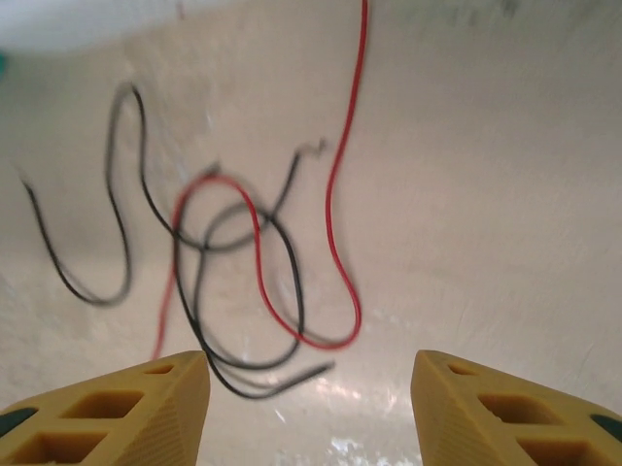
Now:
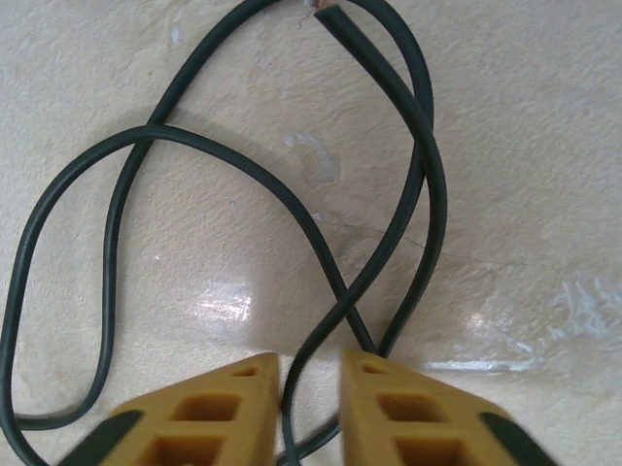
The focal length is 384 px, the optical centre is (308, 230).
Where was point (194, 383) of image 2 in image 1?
on the gripper
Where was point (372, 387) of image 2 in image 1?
on the gripper
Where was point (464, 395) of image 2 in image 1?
on the gripper
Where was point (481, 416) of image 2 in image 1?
on the gripper
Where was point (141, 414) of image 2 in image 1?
on the gripper
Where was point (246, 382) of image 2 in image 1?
on the gripper
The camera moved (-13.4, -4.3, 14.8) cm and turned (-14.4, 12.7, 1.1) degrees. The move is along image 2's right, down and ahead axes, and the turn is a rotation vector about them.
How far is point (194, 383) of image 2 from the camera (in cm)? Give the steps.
Match in image 1: it moves with the camera, so can't triangulate
Depth by eye ≈ 7.5 cm
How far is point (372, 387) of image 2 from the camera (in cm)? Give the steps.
Match in image 1: it moves with the camera, so can't triangulate
Depth by eye ≈ 7.3 cm
